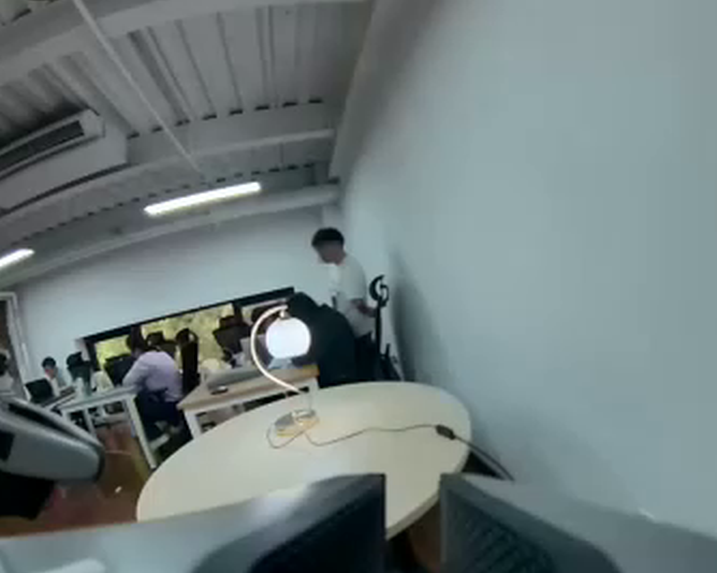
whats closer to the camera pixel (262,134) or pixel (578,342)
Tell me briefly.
The closer one is pixel (578,342).
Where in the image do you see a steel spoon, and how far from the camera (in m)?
I can't answer that: there isn't a steel spoon in the photo.
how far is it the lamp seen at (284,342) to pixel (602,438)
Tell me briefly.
Roughly 1.00 m.
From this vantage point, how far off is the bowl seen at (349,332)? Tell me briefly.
No bowl in view, so I can't say.
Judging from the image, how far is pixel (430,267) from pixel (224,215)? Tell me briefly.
roughly 3.40 m
